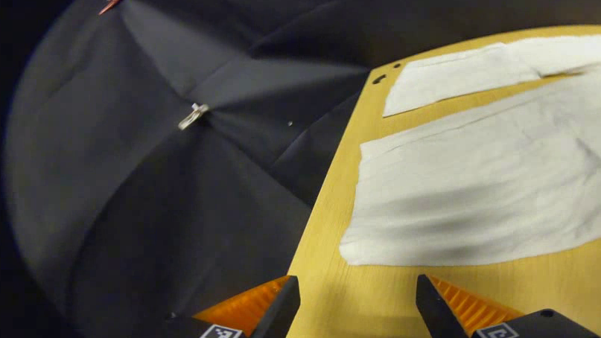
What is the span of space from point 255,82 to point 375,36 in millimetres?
348

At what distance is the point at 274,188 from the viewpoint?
687mm

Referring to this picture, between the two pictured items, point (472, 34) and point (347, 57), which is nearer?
point (472, 34)

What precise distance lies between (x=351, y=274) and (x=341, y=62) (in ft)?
2.015

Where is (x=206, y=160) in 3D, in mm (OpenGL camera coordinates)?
(-256, 26, -610)

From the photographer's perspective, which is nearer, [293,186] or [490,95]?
[490,95]

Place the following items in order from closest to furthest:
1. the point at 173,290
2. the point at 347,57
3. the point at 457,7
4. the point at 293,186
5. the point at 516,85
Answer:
the point at 516,85 < the point at 457,7 < the point at 173,290 < the point at 347,57 < the point at 293,186

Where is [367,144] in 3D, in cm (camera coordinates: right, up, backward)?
(10.2, 4.4, -35.4)

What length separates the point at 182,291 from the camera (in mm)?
463

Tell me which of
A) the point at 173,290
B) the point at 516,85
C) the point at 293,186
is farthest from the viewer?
the point at 293,186

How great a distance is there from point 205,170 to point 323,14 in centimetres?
52.9

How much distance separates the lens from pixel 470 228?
159mm

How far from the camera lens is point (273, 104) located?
0.664 metres

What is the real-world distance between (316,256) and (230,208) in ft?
1.356

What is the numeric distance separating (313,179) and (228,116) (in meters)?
0.341

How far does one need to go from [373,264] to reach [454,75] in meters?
0.388

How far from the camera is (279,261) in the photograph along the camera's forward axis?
64.1 cm

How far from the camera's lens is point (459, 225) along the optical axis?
0.169m

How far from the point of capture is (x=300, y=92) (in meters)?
0.657

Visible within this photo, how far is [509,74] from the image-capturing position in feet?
0.800

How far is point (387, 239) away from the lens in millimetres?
208

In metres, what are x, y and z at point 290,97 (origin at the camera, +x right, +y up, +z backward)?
(-0.035, 0.230, -0.661)
